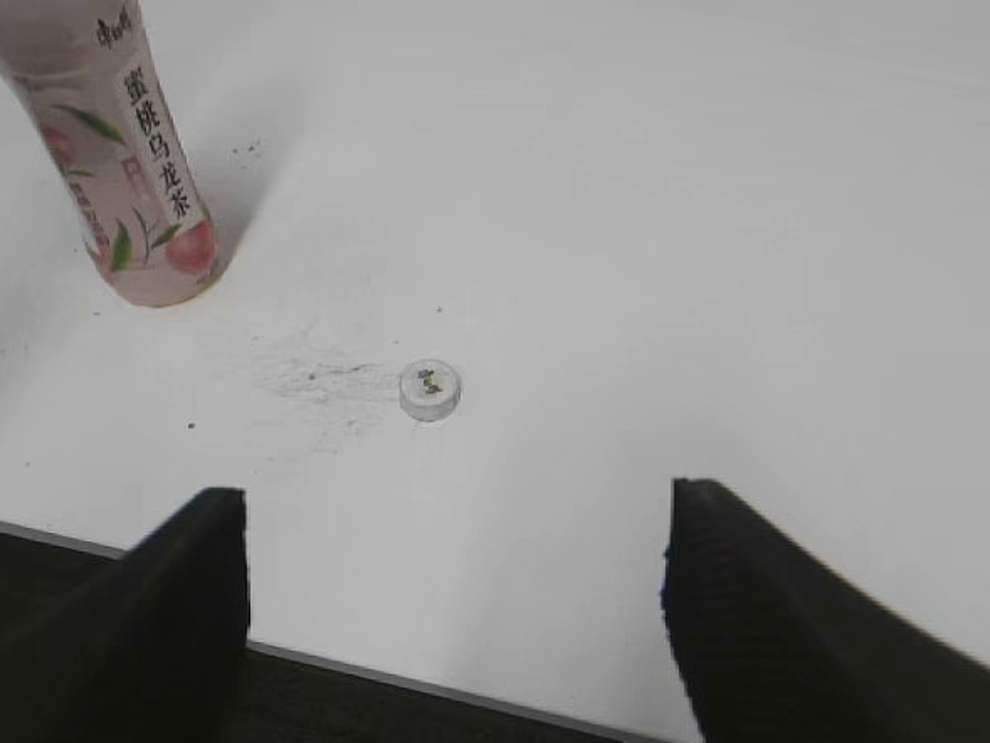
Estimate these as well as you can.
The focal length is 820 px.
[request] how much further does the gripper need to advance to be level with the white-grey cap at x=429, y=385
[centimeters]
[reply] Approx. 25.5 cm.
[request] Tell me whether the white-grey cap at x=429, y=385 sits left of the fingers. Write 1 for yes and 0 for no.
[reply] 1
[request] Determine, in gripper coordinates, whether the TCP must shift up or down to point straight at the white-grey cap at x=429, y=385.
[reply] It's down in the gripper's frame.
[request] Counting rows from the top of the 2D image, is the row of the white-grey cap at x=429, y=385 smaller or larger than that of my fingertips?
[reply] The row number is smaller for the white-grey cap at x=429, y=385.
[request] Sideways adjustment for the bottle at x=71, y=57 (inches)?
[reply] About 5.7 in to the left, I think.
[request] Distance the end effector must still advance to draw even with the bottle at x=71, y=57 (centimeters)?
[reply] Close to 24.6 cm.
